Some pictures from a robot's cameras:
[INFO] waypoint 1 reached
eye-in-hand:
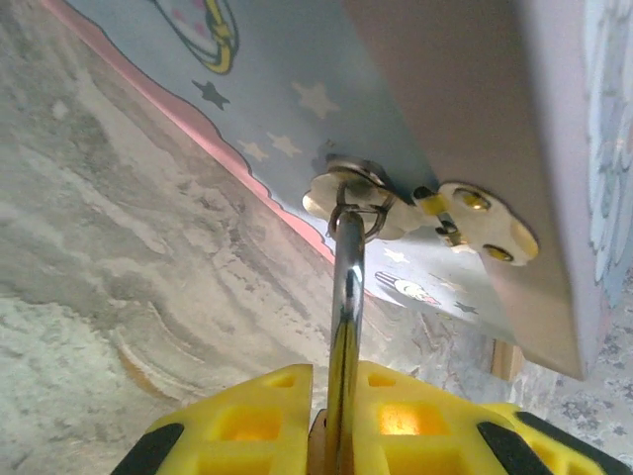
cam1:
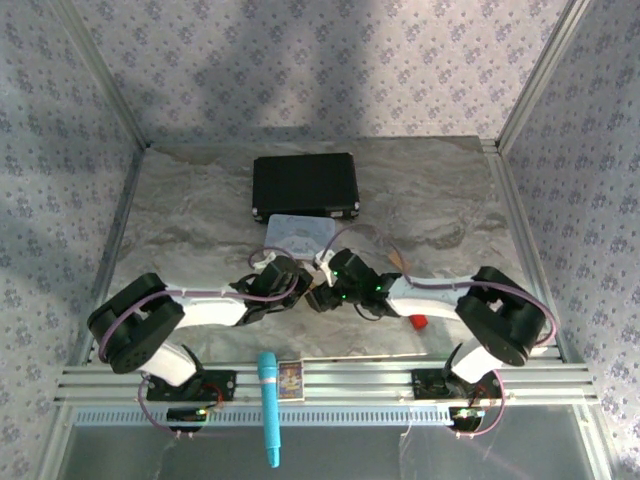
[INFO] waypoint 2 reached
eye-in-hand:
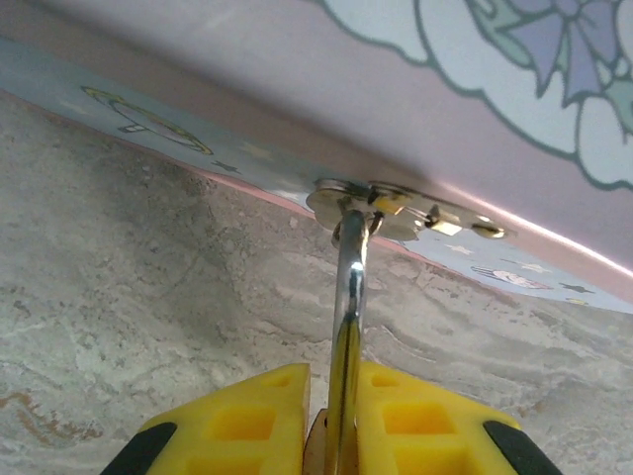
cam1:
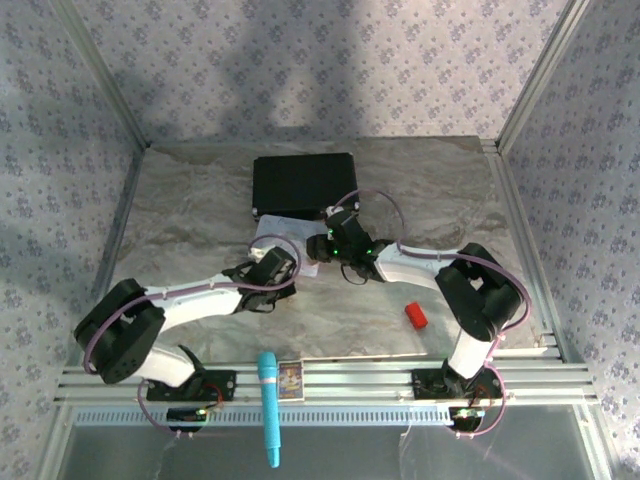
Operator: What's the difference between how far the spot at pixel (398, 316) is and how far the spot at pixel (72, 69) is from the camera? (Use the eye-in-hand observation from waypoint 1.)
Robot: approximately 104 millimetres
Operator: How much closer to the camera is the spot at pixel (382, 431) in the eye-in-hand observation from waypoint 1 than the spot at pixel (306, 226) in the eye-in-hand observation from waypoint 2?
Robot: 52 millimetres
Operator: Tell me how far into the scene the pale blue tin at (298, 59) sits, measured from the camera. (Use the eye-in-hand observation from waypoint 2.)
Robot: approximately 38 millimetres
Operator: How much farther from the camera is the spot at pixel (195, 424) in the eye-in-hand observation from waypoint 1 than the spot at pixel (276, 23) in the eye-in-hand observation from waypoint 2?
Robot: 26 millimetres
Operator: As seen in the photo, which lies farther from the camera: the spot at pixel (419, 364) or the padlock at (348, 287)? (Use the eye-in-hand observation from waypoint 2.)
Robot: the spot at pixel (419, 364)
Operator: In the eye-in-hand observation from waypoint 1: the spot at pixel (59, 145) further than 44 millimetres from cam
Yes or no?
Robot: yes
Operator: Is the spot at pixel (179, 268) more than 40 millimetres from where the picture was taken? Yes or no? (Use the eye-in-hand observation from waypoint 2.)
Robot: yes
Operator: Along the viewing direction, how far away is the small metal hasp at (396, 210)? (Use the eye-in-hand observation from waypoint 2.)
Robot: approximately 59 millimetres
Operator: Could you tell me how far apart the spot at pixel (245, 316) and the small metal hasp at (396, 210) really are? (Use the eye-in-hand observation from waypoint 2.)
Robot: approximately 64 millimetres
